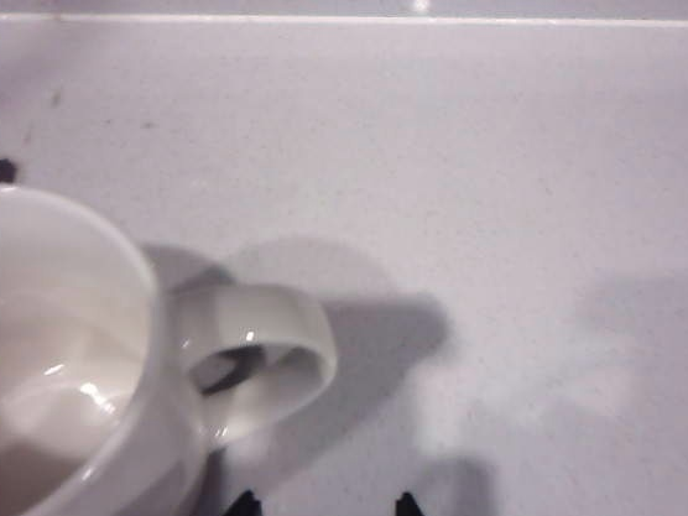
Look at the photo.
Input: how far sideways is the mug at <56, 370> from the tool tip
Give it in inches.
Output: Looks like 4.1 inches left.
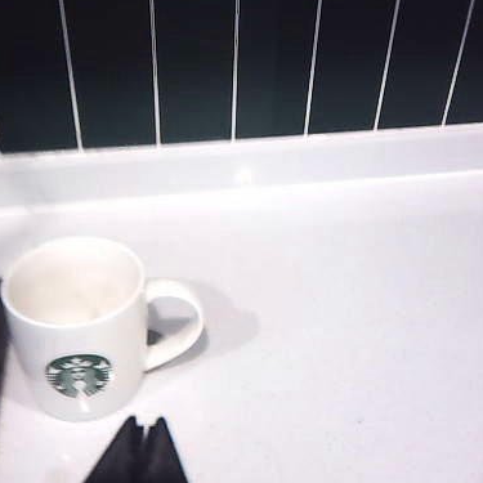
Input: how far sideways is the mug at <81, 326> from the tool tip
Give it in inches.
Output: Looks like 2.6 inches left.
